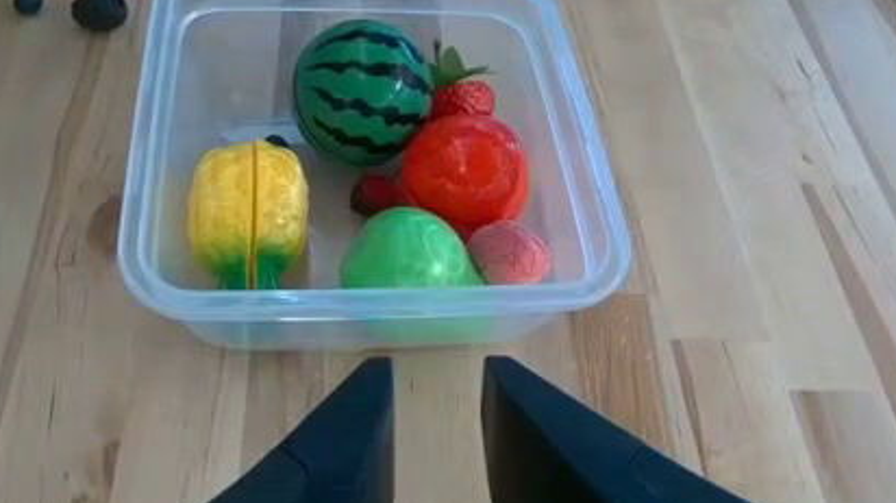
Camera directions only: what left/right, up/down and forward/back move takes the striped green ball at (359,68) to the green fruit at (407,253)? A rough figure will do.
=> Right 2 cm, down 8 cm, back 4 cm
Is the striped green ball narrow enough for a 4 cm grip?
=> No
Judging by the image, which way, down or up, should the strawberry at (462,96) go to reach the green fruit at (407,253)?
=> Down
